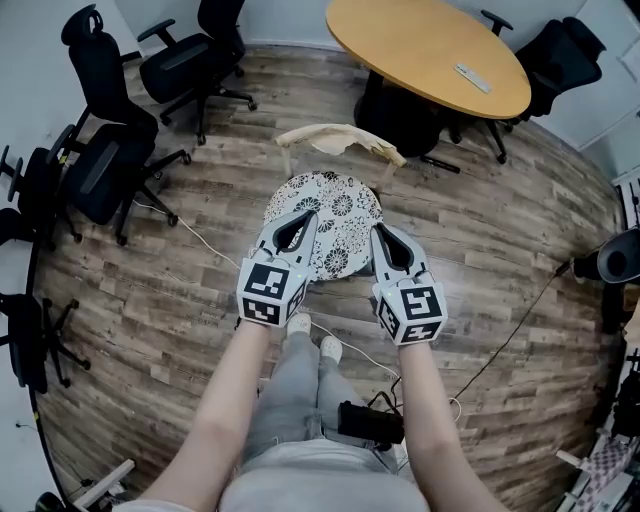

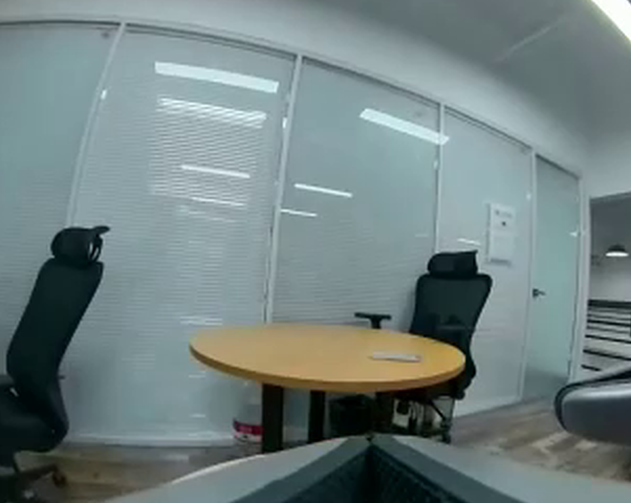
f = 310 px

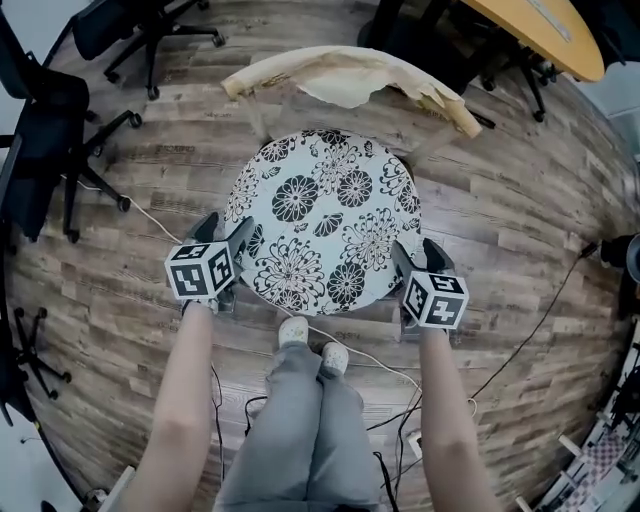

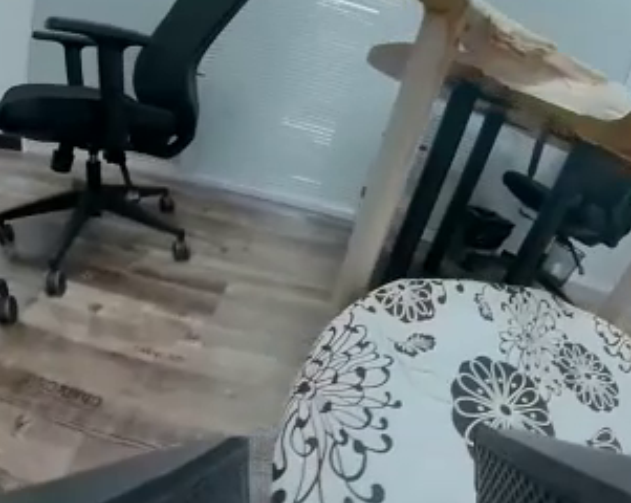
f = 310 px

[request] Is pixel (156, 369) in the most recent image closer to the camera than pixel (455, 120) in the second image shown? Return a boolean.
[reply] true
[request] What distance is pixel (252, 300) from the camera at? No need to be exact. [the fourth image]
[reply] 0.9 m
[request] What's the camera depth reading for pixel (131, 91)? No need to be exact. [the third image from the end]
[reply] 1.6 m
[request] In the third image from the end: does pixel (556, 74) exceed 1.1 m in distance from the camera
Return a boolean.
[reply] true
